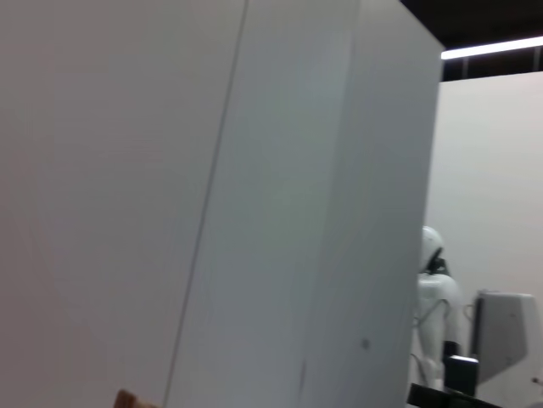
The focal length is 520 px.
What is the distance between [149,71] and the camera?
68.4 centimetres

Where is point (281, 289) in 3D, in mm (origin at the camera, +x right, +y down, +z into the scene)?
(28, 150, 930)

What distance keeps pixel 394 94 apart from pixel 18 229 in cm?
98.4

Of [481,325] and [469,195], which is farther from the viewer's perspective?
[469,195]

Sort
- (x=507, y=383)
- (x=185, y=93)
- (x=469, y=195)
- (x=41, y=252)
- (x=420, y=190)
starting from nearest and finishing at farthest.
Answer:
(x=41, y=252), (x=185, y=93), (x=420, y=190), (x=507, y=383), (x=469, y=195)

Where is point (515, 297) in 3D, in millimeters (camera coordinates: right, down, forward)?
(1025, 373, 2144)

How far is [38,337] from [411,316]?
100.7 centimetres

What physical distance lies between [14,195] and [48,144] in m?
0.07

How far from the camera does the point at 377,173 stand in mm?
1218

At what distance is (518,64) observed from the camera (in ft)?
15.07

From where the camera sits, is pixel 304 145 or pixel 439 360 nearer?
pixel 304 145

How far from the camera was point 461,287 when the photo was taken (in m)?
3.09

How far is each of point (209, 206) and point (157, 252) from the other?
122 millimetres

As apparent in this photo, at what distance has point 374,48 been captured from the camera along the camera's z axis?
3.976ft

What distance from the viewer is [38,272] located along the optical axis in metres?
0.56

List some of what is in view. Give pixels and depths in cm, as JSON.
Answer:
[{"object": "white partition", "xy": [254, 204], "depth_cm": 86.8}]

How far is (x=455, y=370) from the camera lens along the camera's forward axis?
87.24 inches

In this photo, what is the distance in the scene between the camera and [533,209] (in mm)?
3008
